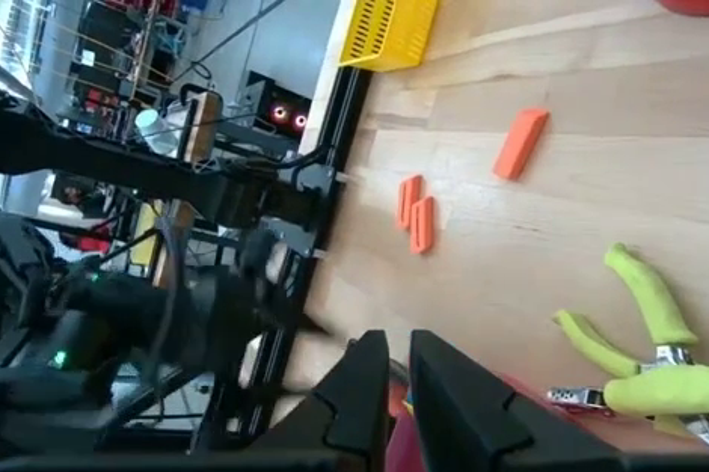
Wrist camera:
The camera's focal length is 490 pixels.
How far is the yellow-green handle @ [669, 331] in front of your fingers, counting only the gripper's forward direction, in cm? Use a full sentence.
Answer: The forward distance from the fingertips along the gripper's pointing direction to the yellow-green handle @ [669, 331] is 13.1 cm.
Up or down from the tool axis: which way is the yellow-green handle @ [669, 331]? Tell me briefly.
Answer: It's down in the gripper's frame.
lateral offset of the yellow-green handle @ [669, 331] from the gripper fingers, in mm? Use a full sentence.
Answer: Centering the tool tip on the yellow-green handle @ [669, 331] calls for a sideways translation of 152 mm right.
